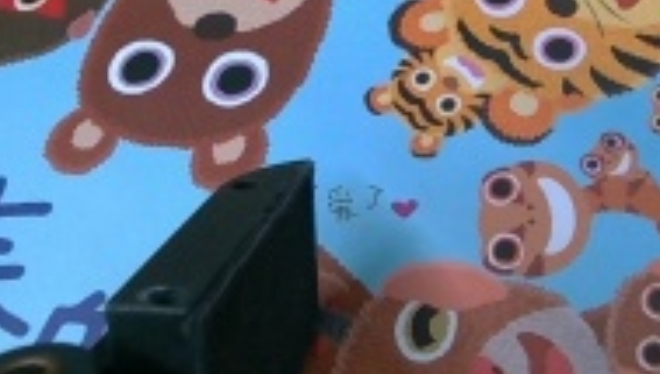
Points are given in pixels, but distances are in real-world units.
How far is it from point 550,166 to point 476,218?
0.012 meters

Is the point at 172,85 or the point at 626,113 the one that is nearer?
the point at 626,113

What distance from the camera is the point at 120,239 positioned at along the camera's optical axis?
109mm

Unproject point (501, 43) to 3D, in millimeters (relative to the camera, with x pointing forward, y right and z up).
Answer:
(115, 27, 22)

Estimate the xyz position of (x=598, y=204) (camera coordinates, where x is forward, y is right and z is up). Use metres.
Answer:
(0.095, 0.035, -0.002)

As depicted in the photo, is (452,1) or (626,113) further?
(452,1)

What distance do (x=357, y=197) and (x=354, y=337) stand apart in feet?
0.062

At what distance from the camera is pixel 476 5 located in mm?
121

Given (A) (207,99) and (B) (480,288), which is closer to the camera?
(B) (480,288)

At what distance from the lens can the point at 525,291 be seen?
0.303ft

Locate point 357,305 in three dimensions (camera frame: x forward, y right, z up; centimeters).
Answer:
(9.7, 0.4, -1.5)

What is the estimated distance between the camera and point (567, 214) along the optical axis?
9.5 centimetres

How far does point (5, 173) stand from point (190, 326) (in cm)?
6.7

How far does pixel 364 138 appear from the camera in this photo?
10.9 cm

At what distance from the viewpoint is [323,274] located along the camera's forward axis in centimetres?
10.0

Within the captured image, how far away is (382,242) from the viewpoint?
10.0 cm

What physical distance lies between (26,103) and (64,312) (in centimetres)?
4.0

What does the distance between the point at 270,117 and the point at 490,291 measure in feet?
0.142

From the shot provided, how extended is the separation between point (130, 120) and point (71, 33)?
27mm

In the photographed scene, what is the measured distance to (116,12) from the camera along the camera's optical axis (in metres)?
0.139

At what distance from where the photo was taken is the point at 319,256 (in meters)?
0.101
